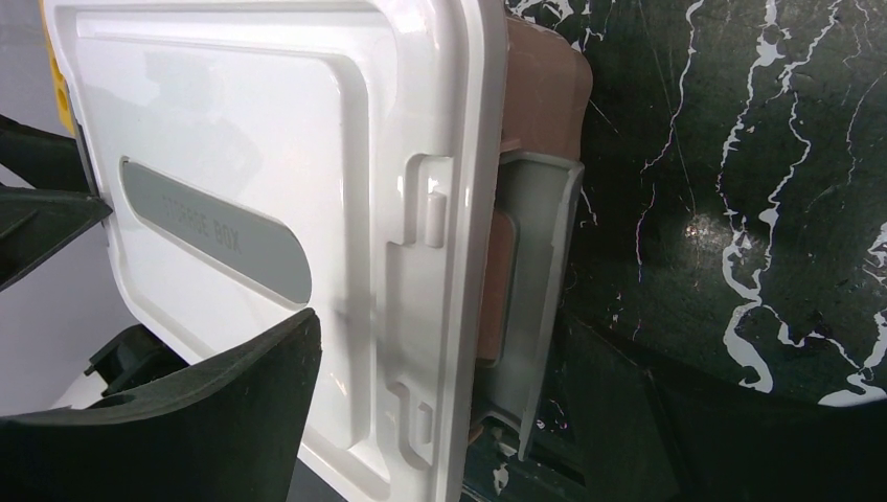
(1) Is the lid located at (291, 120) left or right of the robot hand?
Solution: That's left.
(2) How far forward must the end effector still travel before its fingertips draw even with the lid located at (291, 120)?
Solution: 4.1 cm.
